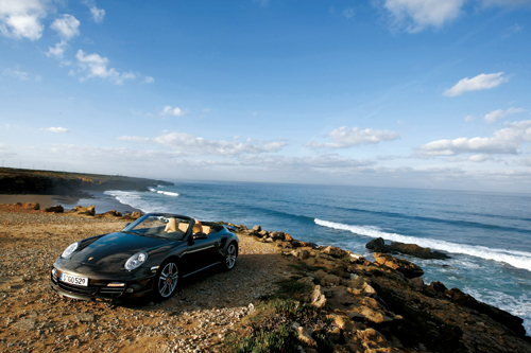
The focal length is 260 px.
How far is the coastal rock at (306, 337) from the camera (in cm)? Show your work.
Edge pixels: (298, 326), (316, 346)
Actual span: about 38.0 cm
Span in pixels = sqrt((316 - 298)^2 + (346 - 326)^2) = 27 px
Distance from the camera = focal length * actual span / span in pixels = 260 * 38.0 / 27 = 365.9 cm
